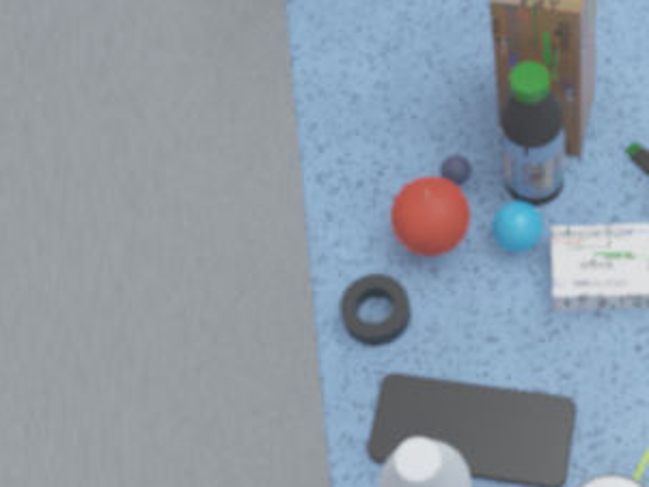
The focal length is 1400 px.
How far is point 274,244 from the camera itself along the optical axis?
2130 millimetres

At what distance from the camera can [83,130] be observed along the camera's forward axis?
228.8 centimetres

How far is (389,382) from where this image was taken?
1.135 metres

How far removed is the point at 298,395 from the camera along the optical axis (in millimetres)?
2006

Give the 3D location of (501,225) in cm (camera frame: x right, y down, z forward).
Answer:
(14.6, -1.5, 115.5)

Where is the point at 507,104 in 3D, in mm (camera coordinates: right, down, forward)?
(145, -110, 1103)

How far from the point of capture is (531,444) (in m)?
1.091

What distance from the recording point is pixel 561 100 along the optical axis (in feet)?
3.752

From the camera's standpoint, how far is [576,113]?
115.4 centimetres

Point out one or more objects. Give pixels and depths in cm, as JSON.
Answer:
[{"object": "box", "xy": [548, 20], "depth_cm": 105.4}]

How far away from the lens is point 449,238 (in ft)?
3.779
